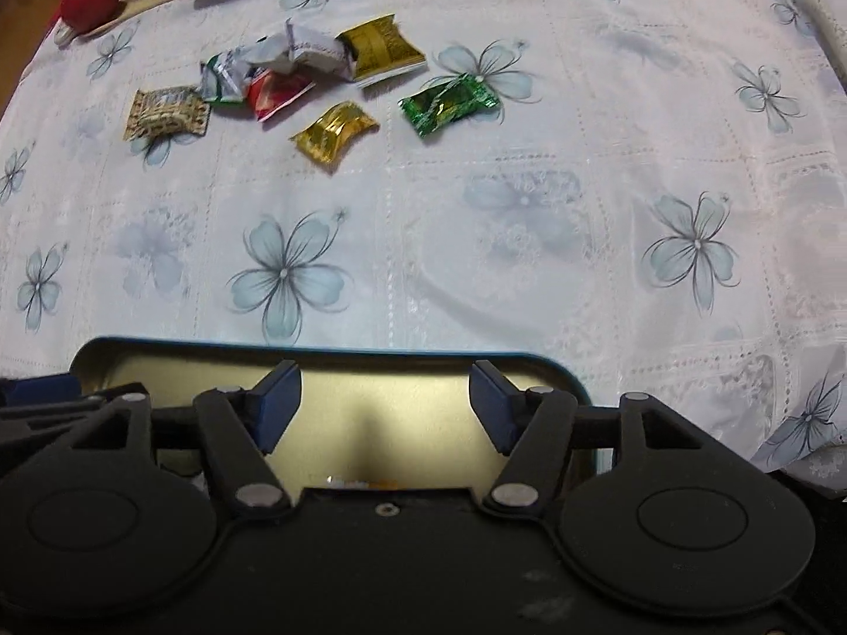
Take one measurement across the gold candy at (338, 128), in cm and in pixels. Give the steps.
True size ≈ 4.7 cm
Opposite edges: (307, 155), (362, 109)
Size in pixels = √((362 - 307)² + (155 - 109)²) = 72 px
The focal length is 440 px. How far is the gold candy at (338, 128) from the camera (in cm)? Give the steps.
Distance = focal length × true size / size in pixels = 440 × 4.7 / 72 = 28.7 cm
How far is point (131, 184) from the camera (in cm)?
30.6
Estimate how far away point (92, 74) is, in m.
0.372
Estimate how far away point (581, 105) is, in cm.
26.2
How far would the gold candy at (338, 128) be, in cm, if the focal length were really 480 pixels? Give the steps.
Distance = focal length × true size / size in pixels = 480 × 4.7 / 72 = 31.3 cm
